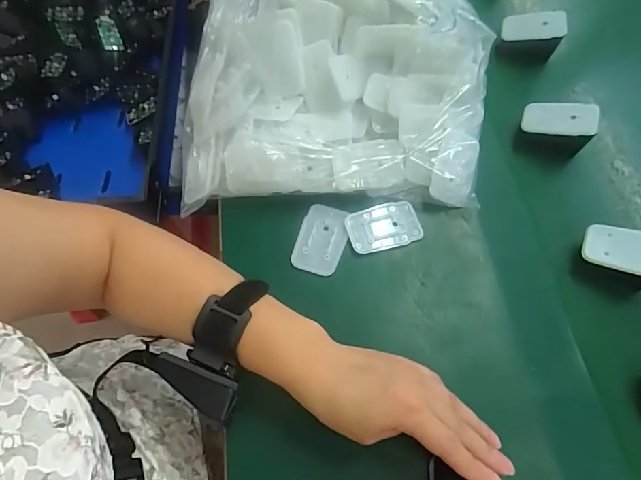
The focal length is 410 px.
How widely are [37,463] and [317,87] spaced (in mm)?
363

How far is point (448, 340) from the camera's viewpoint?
1.157 ft

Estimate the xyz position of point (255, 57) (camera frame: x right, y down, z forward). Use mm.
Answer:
(-65, -182, 412)

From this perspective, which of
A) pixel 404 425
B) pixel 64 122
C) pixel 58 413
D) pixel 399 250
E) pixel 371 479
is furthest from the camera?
pixel 64 122

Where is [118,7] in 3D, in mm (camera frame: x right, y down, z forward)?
(-363, -416, 743)

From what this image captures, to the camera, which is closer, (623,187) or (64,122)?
(623,187)

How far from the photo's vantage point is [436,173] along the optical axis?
38.9cm

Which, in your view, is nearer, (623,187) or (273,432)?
(273,432)

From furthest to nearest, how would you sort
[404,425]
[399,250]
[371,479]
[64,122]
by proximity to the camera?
[64,122] > [399,250] > [371,479] > [404,425]

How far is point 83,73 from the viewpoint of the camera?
26.78 inches

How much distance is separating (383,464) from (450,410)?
8.5cm

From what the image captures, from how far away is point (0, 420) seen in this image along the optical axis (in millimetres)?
181

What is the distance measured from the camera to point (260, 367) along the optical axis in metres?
0.292

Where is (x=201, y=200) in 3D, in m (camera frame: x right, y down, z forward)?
(-0.111, -0.037, 0.388)

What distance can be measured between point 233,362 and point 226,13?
333 millimetres

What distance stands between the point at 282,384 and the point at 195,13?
77.7 centimetres

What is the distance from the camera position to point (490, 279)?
37.1 cm

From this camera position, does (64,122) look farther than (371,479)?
Yes

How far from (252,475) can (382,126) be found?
0.337 meters

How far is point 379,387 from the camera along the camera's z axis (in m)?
0.278

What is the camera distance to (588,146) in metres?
0.438

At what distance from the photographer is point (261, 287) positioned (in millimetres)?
323

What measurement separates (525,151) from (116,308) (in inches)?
16.72
